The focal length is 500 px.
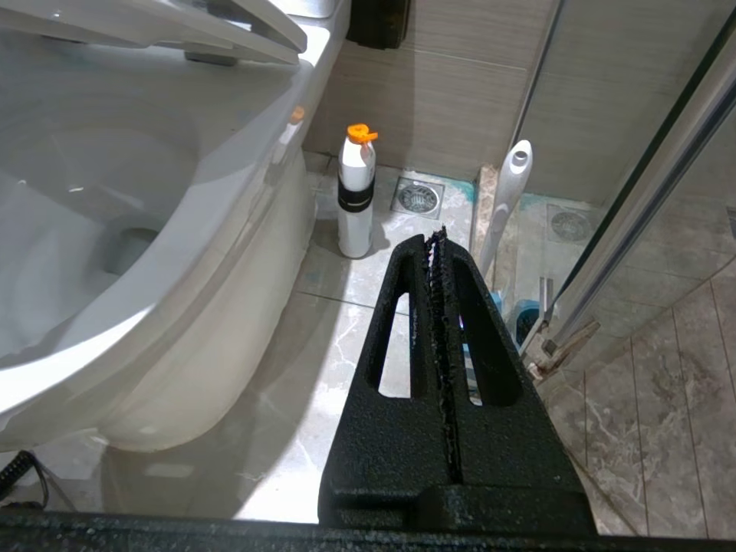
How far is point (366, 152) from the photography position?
2.462 feet

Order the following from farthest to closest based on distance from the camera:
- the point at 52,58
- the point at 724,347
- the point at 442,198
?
1. the point at 442,198
2. the point at 724,347
3. the point at 52,58

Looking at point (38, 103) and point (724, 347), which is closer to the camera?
point (38, 103)

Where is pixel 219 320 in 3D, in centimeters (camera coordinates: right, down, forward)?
(-19.3, 5.9, 64.8)

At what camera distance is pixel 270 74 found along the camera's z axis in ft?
1.878

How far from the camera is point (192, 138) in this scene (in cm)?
55.8

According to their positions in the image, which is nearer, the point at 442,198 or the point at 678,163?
the point at 678,163

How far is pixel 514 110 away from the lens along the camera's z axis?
2.990 feet

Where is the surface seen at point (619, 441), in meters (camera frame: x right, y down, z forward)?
(0.381, 0.252, 0.731)

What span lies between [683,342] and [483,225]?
408mm

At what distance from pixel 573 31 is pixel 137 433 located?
85.0 centimetres

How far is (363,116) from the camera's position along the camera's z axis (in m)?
0.998

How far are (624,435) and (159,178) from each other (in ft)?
2.497

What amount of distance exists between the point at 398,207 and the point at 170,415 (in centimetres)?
59.0

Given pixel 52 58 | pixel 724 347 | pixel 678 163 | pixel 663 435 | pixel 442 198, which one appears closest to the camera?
pixel 678 163

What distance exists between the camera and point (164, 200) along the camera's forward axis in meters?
0.644

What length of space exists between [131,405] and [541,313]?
464 millimetres

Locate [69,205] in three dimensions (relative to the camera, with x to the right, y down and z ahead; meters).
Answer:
(-0.377, -0.090, 0.627)

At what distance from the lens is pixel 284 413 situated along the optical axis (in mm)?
763

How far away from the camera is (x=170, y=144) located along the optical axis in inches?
23.59

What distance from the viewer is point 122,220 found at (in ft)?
2.182

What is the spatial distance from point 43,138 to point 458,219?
710 mm

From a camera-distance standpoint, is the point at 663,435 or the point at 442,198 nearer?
the point at 663,435
